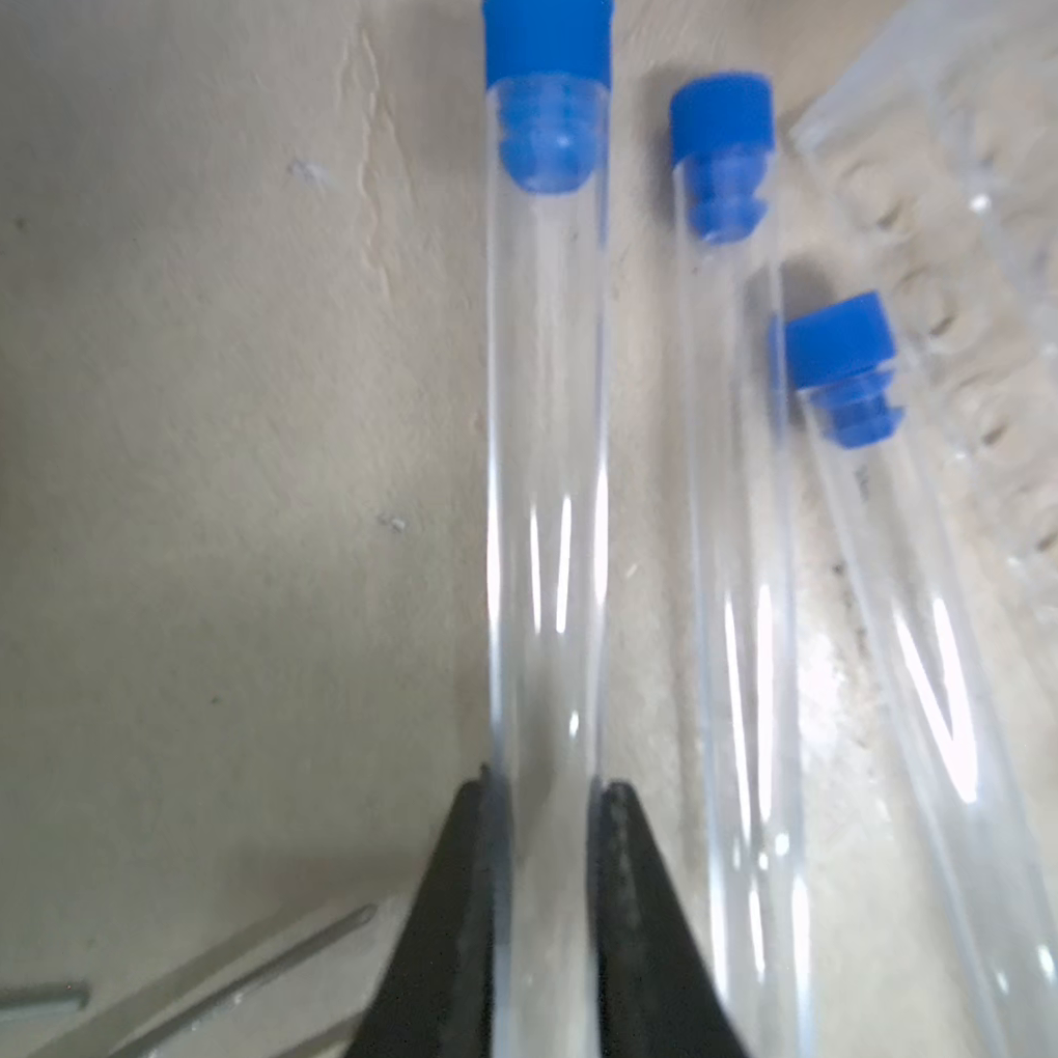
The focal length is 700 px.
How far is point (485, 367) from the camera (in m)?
0.111
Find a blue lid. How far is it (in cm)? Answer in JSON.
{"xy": [549, 11], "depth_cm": 9.0}
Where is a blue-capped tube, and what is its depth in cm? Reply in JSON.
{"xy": [722, 110], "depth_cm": 10.1}
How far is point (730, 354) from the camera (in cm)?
11.3
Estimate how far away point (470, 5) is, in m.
0.111
